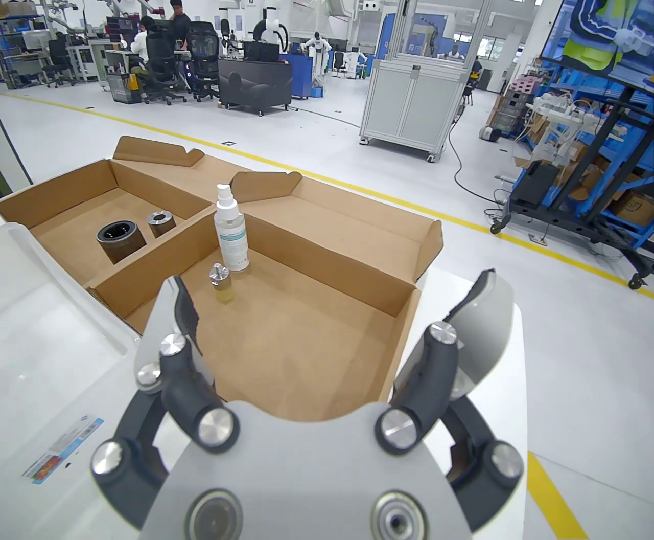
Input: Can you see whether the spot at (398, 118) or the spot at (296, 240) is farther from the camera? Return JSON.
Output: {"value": "spot at (398, 118)"}
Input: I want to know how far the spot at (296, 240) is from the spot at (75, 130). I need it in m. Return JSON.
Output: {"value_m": 3.58}
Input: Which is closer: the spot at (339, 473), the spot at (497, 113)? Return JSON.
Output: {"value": "spot at (339, 473)"}
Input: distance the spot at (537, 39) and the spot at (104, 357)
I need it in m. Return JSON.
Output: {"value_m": 7.23}
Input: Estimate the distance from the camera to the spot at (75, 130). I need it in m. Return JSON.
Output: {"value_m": 2.49}
